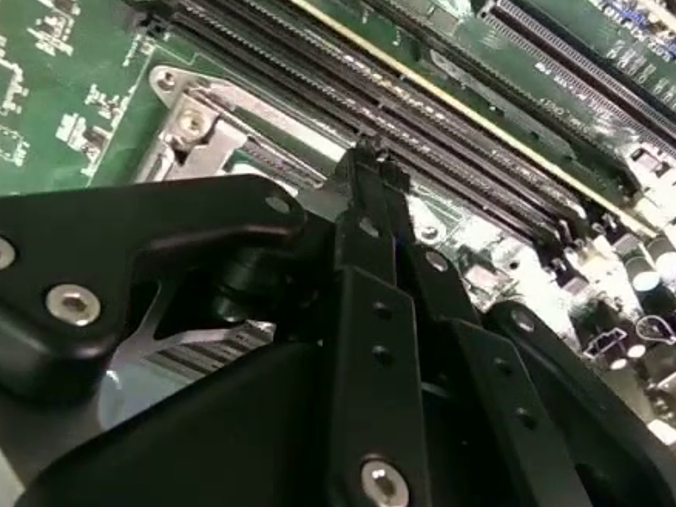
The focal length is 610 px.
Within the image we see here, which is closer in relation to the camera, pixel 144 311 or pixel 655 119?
pixel 144 311

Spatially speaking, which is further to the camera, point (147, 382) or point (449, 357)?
point (147, 382)

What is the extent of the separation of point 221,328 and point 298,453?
40mm

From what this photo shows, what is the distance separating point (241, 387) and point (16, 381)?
26 millimetres

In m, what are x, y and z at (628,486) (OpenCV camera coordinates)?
(0.044, 0.035, 0.095)

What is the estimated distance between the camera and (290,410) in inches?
3.13

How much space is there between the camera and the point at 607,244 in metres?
0.186

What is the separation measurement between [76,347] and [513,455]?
5.4 cm

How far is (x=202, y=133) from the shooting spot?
17.4 cm

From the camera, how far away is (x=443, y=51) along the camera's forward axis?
0.161m

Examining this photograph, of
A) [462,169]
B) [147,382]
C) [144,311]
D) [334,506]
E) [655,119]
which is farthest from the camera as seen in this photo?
[147,382]

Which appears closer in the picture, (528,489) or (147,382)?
(528,489)

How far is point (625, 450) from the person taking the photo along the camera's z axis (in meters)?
0.097

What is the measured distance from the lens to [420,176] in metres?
0.184

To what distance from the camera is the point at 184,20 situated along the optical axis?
0.153m

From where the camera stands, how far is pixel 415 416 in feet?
0.256

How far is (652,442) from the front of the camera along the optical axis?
3.97 inches

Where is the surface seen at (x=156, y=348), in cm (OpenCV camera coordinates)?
(-3.0, 1.6, 10.2)

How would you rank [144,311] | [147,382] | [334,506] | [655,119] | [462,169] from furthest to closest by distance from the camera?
[147,382] → [462,169] → [655,119] → [144,311] → [334,506]

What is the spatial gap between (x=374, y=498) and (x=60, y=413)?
38 millimetres

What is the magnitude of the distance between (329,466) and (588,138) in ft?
0.479

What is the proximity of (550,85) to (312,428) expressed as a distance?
0.130 m

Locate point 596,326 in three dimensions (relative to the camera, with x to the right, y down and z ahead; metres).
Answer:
(0.090, 0.025, 0.217)
